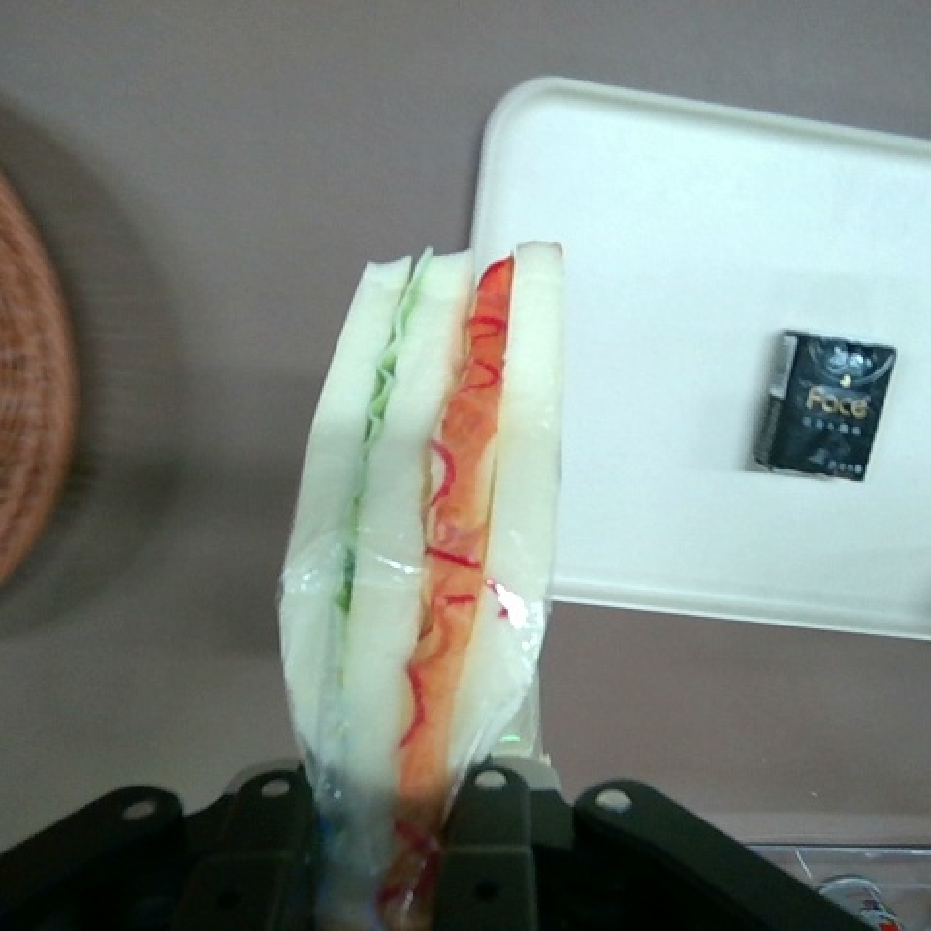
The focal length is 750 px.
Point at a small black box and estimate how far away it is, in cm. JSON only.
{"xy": [823, 404], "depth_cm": 38.6}
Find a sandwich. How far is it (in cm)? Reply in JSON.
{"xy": [429, 580], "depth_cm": 13.1}
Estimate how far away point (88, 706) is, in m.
0.434
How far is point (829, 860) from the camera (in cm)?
48.3
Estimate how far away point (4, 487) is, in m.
0.384
